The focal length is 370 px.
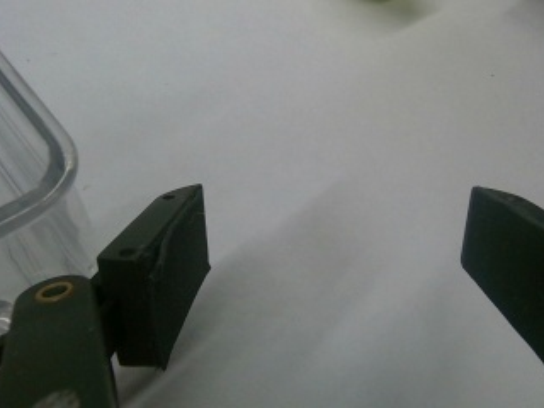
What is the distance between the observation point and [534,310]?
0.235 ft

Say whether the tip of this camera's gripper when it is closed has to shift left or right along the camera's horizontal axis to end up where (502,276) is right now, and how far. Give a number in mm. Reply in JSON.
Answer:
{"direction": "right", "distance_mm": 35}

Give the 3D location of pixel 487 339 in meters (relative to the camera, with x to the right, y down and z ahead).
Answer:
(0.083, 0.052, 0.135)

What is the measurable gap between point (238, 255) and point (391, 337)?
0.062m

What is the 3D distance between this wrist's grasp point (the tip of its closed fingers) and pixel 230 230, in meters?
0.043

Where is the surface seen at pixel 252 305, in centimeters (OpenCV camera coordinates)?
(-0.6, 3.4, 12.6)

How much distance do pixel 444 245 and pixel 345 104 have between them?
8.1cm

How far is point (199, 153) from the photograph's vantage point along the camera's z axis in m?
0.151

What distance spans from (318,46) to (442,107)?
0.246ft

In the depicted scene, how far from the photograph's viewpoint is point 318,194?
0.152 metres

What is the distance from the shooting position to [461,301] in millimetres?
141

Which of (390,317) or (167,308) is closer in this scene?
(167,308)

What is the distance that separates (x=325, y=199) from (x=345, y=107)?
0.181ft

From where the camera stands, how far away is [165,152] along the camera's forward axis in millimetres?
148

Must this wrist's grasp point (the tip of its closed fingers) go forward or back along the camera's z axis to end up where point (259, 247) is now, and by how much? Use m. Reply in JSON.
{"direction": "forward", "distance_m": 0.026}

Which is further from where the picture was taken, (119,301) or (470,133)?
(470,133)

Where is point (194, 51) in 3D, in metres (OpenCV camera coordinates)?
(-0.036, -0.072, 0.178)

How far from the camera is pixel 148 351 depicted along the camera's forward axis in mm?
70

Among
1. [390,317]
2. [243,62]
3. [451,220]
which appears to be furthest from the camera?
[243,62]

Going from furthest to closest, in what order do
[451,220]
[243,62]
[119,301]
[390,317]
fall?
[243,62], [451,220], [390,317], [119,301]

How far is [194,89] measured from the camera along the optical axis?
16.7cm

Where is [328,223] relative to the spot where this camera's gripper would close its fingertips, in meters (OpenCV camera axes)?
(0.005, 0.006, 0.036)

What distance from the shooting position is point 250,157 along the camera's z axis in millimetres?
154

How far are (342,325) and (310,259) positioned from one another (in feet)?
0.086

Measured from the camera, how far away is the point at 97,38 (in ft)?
0.560

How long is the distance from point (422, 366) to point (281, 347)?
5.1cm

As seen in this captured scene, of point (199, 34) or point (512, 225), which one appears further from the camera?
point (199, 34)
